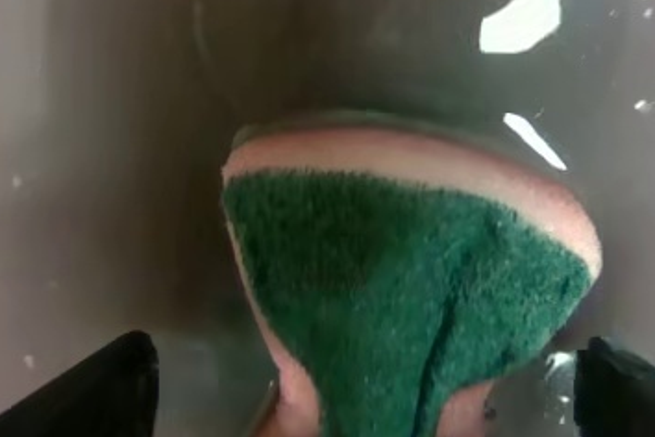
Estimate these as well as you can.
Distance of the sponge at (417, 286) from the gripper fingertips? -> 1.0 in away.
